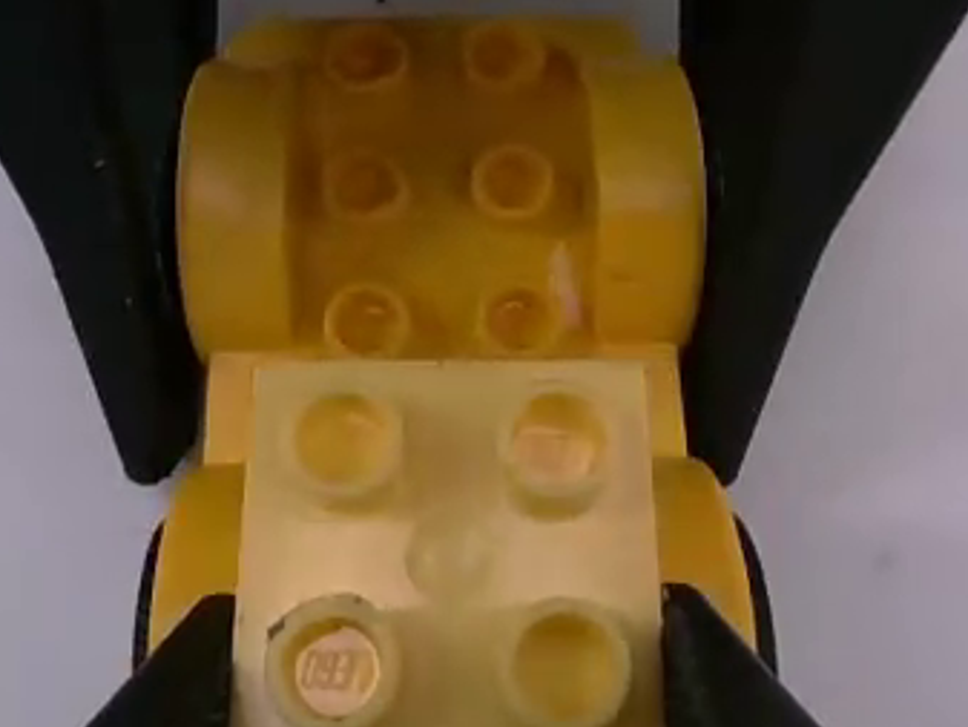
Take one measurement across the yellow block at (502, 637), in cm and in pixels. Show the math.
Real size: about 3.1 cm
Opposite edges: (237, 651), (656, 629)
Size in the image = sqrt((656 - 237)^2 + (651 - 629)^2) = 420 px
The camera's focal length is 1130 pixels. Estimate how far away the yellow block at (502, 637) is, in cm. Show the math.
Distance from the camera = focal length * real size / size in the image = 1130 * 3.1 / 420 = 8.3 cm
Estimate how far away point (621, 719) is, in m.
0.080
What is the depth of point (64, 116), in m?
0.101
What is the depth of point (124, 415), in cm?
12.1
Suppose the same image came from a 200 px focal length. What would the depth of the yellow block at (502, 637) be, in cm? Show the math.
Distance from the camera = focal length * real size / size in the image = 200 * 3.1 / 420 = 1.5 cm
